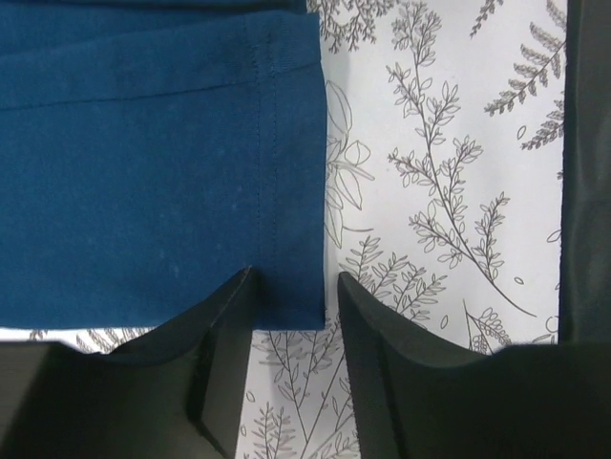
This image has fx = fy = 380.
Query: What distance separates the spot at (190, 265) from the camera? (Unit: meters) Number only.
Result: 0.150
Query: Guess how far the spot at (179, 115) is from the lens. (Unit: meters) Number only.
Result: 0.142
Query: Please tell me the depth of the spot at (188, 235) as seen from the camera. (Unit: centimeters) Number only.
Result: 14.9
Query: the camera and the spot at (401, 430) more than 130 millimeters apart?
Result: No
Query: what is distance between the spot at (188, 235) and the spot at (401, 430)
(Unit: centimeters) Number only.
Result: 11.1
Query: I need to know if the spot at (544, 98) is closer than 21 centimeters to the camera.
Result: Yes
